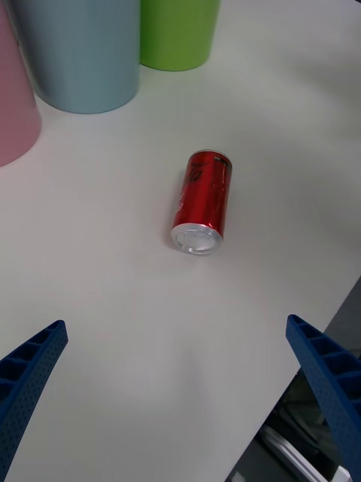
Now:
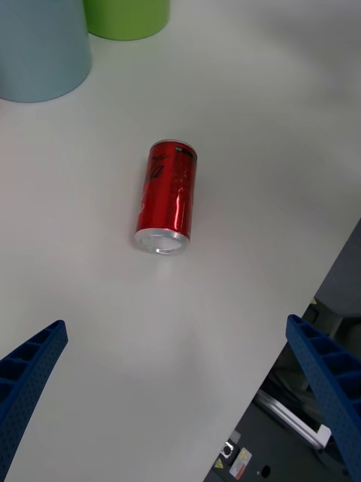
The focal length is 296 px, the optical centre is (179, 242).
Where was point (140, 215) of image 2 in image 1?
[178, 213]
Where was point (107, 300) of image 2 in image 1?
[139, 291]
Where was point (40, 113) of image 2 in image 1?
[91, 123]
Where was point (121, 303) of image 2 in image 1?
[151, 295]
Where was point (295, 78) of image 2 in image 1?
[322, 114]
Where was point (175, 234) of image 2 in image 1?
[210, 231]
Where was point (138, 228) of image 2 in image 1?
[175, 224]
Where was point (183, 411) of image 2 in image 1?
[206, 406]
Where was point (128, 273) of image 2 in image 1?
[160, 268]
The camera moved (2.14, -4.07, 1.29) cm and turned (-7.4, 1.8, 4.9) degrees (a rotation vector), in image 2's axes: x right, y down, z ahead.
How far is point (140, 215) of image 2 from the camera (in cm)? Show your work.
In image 1: (178, 213)
Lens distortion: small
With the camera's turn undone = (178, 213) rotated by (7.4, -1.8, -4.9) degrees = (164, 174)
Parallax in y = 174 − 215 = -41 px
Pixels from centre = 174 − 242 = -68 px
Depth = (focal length × move down − pixels from centre × move ahead) / parallax = (296 × (-4.07) − (-68) × 1.29) / (-41) = (-1204.72 − (-87.72)) / (-41) = -1117 / (-41) = 27.2 cm
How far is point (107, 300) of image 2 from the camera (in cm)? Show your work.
In image 1: (139, 291)
Lens distortion: small
With the camera's turn undone = (139, 291) rotated by (7.4, -1.8, -4.9) degrees = (133, 256)
Parallax in y = 256 − 300 = -44 px
Pixels from centre = 256 − 242 = 14 px
Depth = (focal length × move down − pixels from centre × move ahead) / parallax = (296 × (-4.07) − 14 × 1.29) / (-44) = (-1204.72 − 18.06) / (-44) = -1222.78 / (-44) = 27.8 cm
